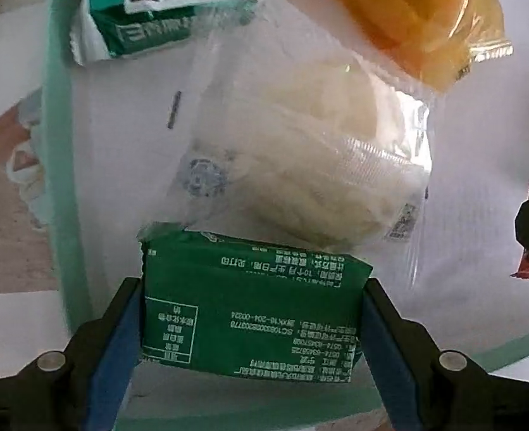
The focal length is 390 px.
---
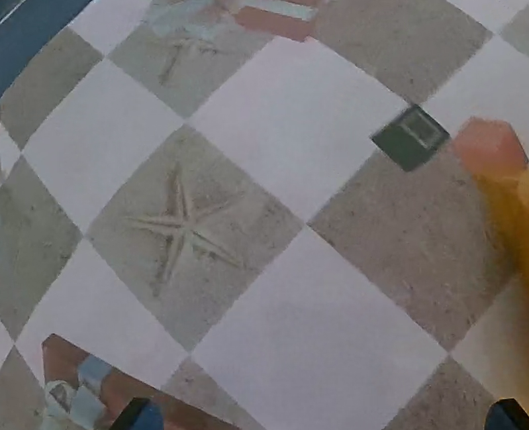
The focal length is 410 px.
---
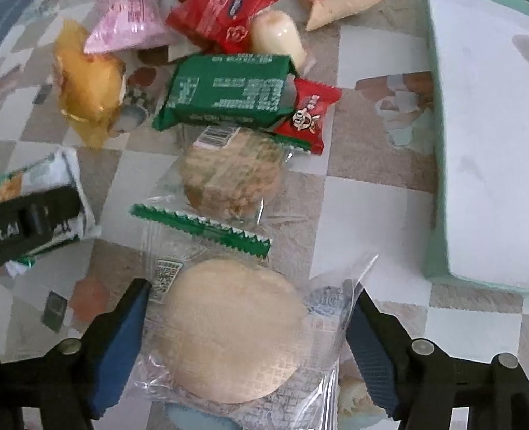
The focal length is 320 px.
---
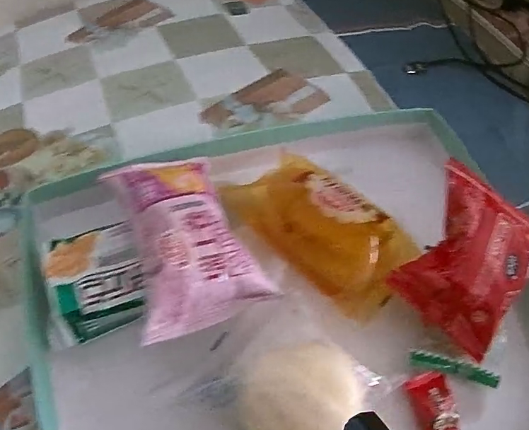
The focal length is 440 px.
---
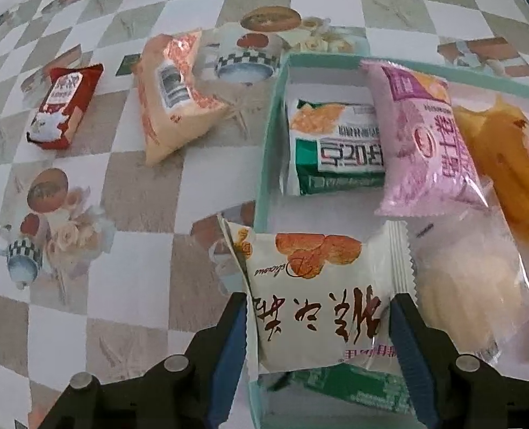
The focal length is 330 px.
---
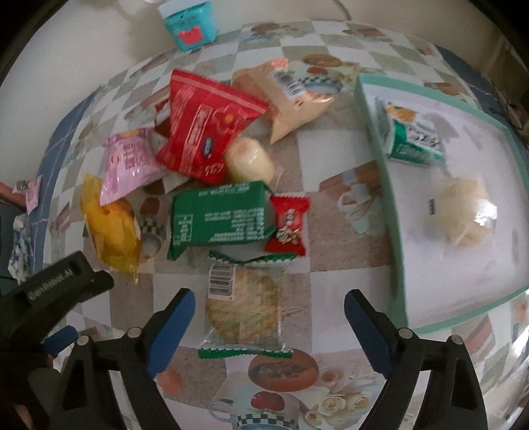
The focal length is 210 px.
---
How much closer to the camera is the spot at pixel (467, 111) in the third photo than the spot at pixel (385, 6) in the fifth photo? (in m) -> 0.084 metres
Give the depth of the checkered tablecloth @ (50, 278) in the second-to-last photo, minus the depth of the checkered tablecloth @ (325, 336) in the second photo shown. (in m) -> 0.083 metres
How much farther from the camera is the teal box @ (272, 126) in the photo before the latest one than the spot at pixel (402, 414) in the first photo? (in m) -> 0.117 metres
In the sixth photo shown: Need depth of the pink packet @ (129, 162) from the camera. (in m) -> Approximately 0.144 metres
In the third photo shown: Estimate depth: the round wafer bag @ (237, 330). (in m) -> Approximately 0.102 metres
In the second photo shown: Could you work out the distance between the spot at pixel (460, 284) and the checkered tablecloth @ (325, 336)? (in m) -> Approximately 0.050 metres
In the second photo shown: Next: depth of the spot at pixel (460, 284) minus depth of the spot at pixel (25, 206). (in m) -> Approximately -0.043 metres
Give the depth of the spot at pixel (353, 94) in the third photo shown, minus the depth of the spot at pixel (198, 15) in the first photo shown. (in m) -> 0.070 metres
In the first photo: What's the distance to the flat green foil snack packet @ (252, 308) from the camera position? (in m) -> Approximately 0.111 metres
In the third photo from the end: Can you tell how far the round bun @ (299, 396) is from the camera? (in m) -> Approximately 0.175 metres
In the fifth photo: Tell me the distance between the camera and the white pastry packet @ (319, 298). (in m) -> Approximately 0.115 metres
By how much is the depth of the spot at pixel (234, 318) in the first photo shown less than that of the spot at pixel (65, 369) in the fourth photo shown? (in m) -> 0.090 metres
